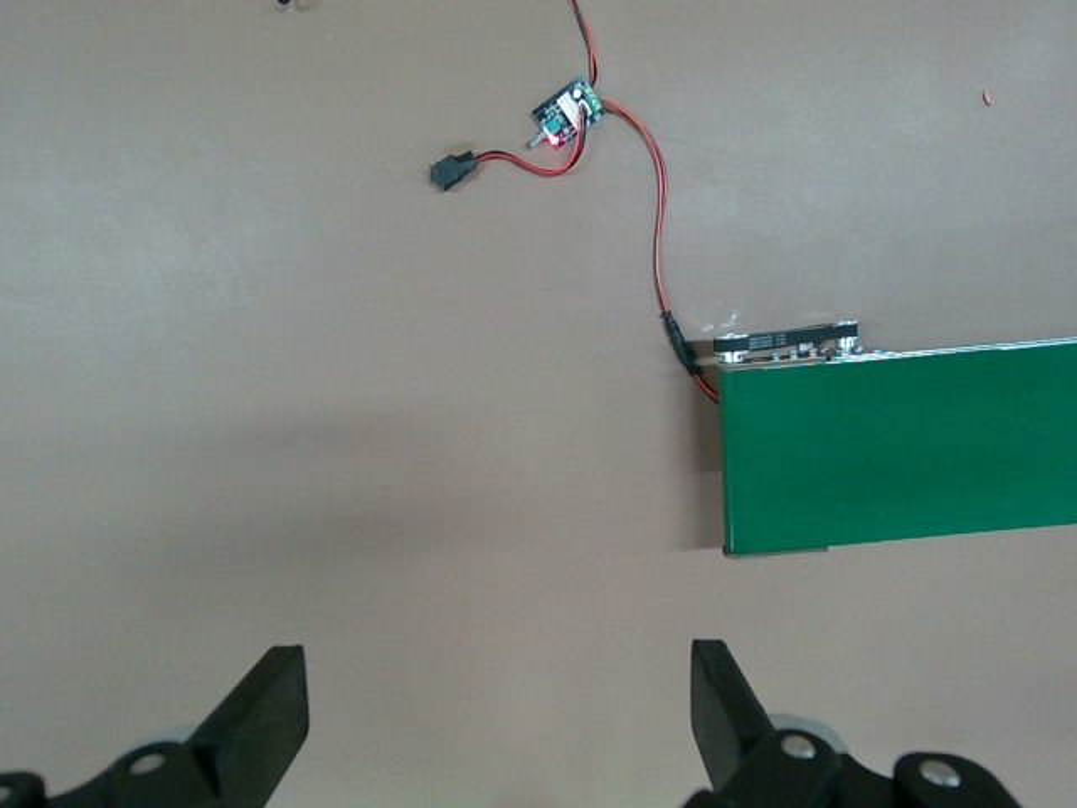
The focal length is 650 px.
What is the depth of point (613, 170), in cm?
53.3
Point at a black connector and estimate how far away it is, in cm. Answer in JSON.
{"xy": [446, 172], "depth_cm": 52.2}
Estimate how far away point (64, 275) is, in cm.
54.6
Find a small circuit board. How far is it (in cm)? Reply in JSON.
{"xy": [569, 110], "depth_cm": 51.3}
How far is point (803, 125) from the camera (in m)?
0.527
